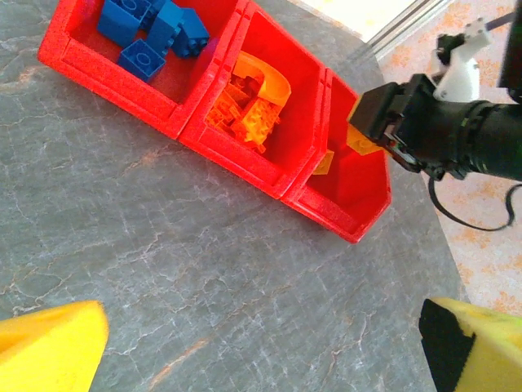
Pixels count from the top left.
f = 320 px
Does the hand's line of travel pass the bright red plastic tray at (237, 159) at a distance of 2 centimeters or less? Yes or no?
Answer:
No
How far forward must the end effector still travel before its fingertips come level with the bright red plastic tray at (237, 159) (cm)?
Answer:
22.4
